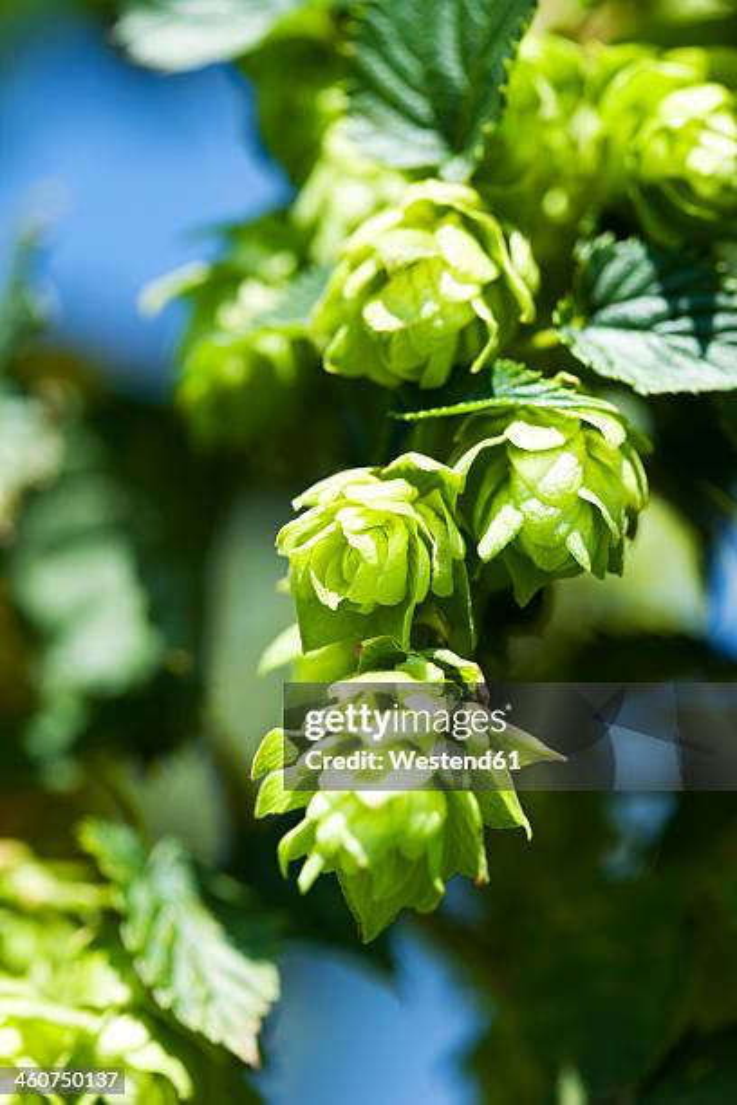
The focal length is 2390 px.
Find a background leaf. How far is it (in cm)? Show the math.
Pixel: (185, 943)
Opposite edges: (100, 822), (257, 1064)
Size in the image = √((257 − 100)² + (1064 − 822)²) = 288 px
Physical size ≈ 4.7 cm
Depth = focal length × physical size ÷ size in the image = 2390 × 4.7 ÷ 288 = 39.0 cm
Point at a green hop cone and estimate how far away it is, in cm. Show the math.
Pixel: (387, 822)
Opposite edges: (344, 894), (474, 667)
Size in the image = √((474 − 344)² + (894 − 667)²) = 262 px
Physical size ≈ 3.6 cm
Depth = focal length × physical size ÷ size in the image = 2390 × 3.6 ÷ 262 = 32.8 cm
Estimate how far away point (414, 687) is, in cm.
32.1
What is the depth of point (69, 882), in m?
0.435
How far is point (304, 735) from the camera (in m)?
0.331
